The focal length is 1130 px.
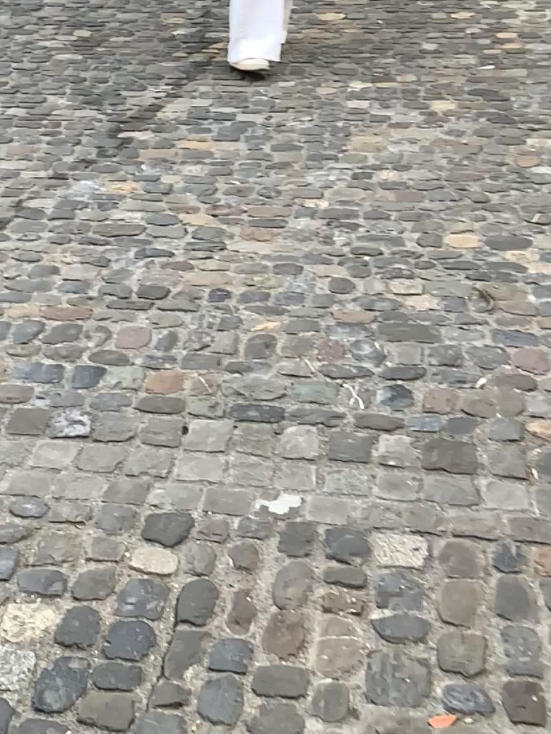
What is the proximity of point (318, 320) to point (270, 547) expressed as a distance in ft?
2.85

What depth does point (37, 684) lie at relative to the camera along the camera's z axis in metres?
1.91

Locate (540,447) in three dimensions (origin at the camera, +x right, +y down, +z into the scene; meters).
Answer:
(0.57, 0.17, 2.52)

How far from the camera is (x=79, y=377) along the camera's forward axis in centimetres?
272

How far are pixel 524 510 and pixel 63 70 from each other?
315 cm

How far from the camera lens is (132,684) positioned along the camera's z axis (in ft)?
6.31

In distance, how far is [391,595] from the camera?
212cm

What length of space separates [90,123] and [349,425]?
2.11 metres

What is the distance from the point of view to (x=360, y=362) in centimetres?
279

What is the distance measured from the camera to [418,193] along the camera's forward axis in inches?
143

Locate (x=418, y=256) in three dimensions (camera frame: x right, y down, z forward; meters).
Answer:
(0.41, -0.32, 3.25)

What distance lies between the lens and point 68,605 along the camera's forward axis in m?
2.08

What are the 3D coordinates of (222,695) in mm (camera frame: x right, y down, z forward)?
(-89, 541, 1910)

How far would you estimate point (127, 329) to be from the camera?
2.91m

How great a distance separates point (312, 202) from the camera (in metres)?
3.57
